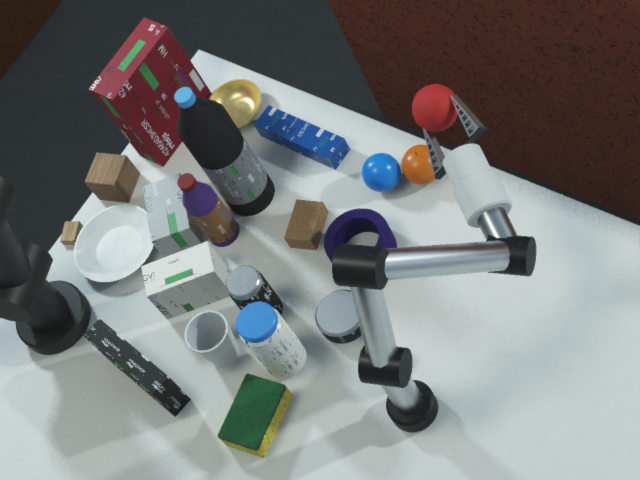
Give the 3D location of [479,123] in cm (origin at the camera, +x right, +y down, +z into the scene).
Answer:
(23.9, -17.5, 213.4)

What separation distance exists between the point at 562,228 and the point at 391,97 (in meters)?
1.05

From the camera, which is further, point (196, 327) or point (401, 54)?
point (401, 54)

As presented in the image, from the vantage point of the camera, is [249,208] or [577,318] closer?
[577,318]

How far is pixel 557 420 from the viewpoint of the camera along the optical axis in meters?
2.13

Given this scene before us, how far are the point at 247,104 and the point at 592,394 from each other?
0.87m

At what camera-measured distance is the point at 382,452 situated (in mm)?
2191

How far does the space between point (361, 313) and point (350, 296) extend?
32.4cm

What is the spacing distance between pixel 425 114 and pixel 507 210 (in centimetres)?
19.5

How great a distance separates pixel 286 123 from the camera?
2517 millimetres

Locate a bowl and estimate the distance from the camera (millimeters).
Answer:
(239,100), 2622 millimeters

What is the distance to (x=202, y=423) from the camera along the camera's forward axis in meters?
2.32

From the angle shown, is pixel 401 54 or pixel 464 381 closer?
pixel 464 381

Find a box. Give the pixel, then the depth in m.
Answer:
[186,280], 2.355 m

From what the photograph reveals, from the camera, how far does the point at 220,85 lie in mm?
2619

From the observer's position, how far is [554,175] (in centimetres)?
310.7

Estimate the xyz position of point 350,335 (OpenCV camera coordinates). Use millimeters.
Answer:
(49, 153, 2282)

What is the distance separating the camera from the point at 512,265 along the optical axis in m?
2.06

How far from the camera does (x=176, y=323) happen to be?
2428 millimetres
